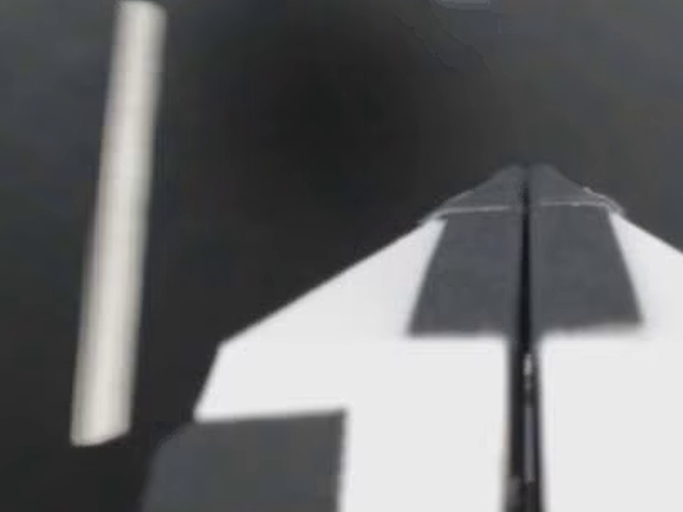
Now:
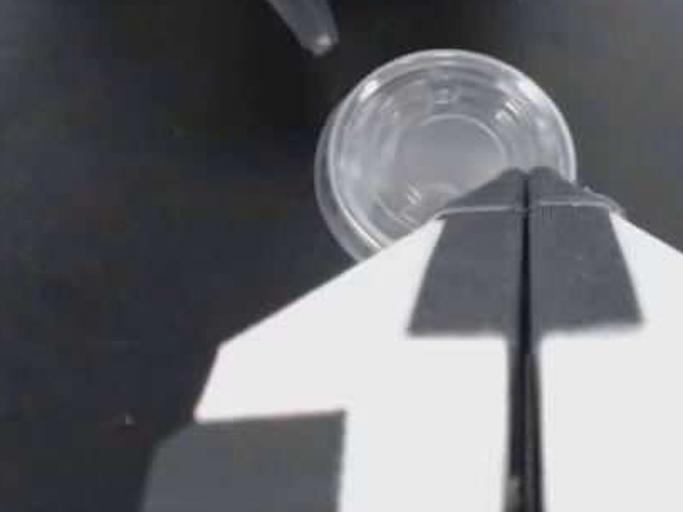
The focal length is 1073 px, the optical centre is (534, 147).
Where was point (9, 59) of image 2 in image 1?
[209, 227]
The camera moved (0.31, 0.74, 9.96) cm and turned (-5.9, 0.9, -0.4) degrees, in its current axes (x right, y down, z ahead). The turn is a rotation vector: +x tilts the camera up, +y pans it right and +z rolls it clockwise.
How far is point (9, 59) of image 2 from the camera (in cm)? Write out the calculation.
In image 1: (209, 227)
Lens distortion: small
With the camera's turn undone = (209, 227) rotated by (5.9, -0.9, 0.4) degrees = (191, 114)
Parallax in x = 191 − 9 = 182 px
Pixels from centre = 191 − 534 = -343 px
Depth = (focal length × move right − pixels from centre × move ahead) ÷ parallax = (1073 × 0.31 − (-343) × 9.96) ÷ 182 = (332.63 − (-3416.28)) ÷ 182 = 3748.91 ÷ 182 = 20.6 cm
